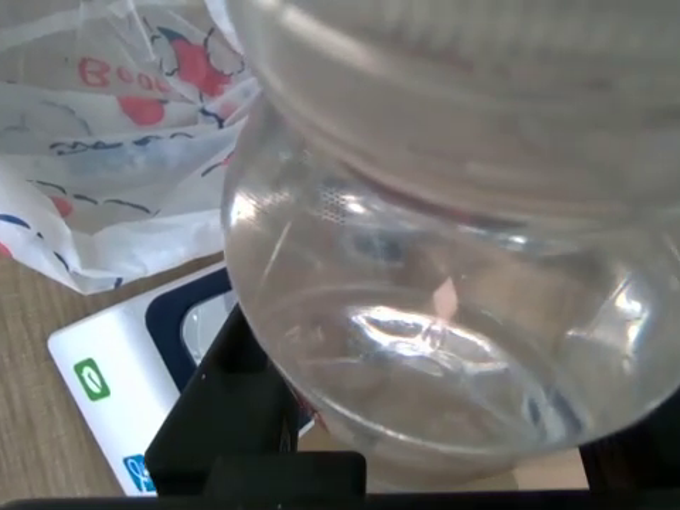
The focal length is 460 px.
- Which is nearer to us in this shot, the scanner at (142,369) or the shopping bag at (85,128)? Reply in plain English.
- the scanner
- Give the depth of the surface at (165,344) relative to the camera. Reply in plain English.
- About 18.9 cm.
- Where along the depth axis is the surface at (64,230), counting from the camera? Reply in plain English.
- It's 17.2 cm away.
